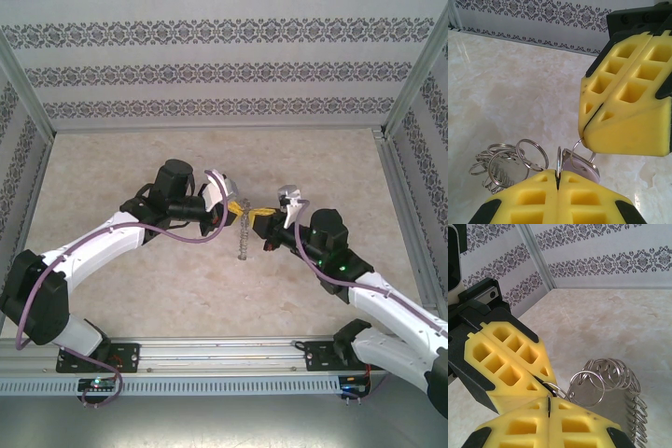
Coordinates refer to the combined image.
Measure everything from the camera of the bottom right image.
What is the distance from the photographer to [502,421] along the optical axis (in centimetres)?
6.6

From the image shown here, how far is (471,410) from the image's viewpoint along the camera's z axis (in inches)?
18.00

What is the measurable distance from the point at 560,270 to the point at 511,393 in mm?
790

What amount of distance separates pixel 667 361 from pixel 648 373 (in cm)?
4.4

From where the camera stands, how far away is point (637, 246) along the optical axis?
0.54m

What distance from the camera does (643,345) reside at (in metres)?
0.41

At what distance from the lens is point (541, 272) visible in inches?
34.25

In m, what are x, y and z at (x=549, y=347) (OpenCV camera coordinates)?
(-0.031, 0.035, 0.535)

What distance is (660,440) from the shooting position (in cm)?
26.5

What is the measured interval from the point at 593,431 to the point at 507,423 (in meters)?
0.03

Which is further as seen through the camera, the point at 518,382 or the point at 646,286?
the point at 646,286

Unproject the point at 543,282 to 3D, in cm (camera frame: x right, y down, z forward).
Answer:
(-8.2, -26.1, 89.8)

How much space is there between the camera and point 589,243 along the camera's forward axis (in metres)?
0.64

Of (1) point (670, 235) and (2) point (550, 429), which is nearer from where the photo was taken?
(2) point (550, 429)

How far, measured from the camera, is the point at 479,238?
2.194 ft

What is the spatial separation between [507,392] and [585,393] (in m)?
0.05

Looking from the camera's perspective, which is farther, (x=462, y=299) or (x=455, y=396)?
(x=455, y=396)
